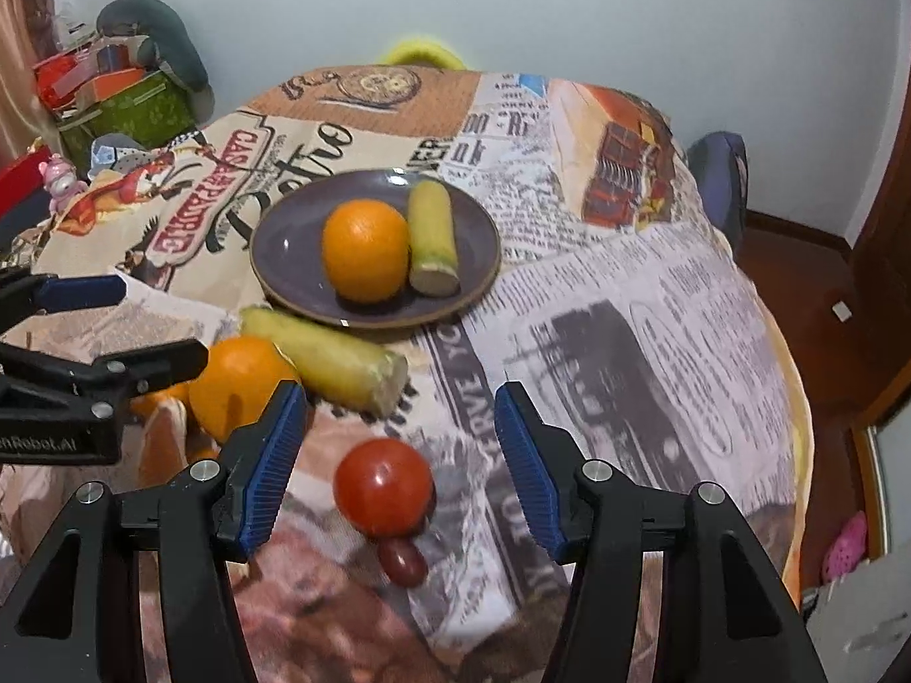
1. Laying a cloth over one half of the frame, left or right, which half leaves the part of the dark purple plate at x=285, y=243 uncovered?
Right
2. Would the newspaper-print cloth at x=625, y=315 be on the left or right hand side of a person looking over the camera's shoulder?
Right
